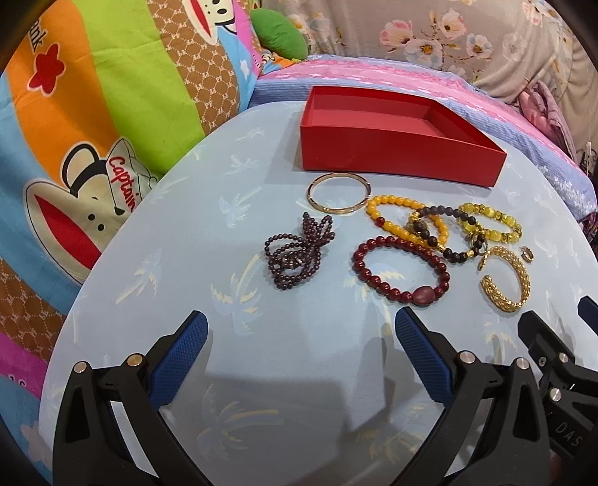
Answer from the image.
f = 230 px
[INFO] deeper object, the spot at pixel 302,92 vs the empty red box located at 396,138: The spot at pixel 302,92
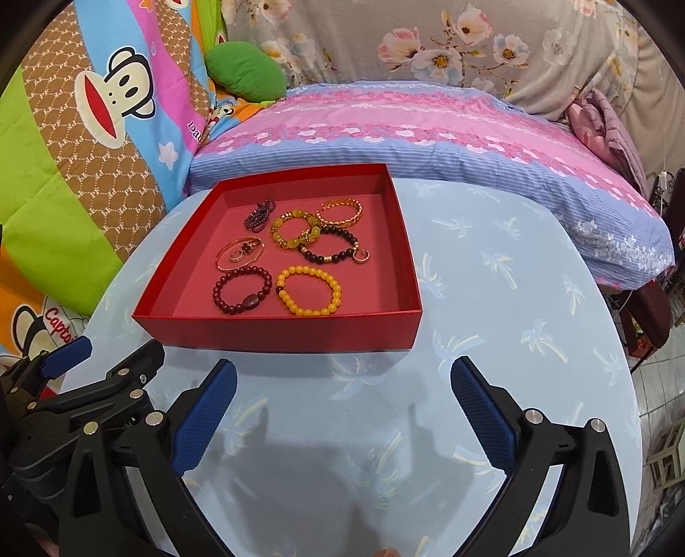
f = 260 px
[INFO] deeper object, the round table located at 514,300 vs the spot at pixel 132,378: The round table located at 514,300
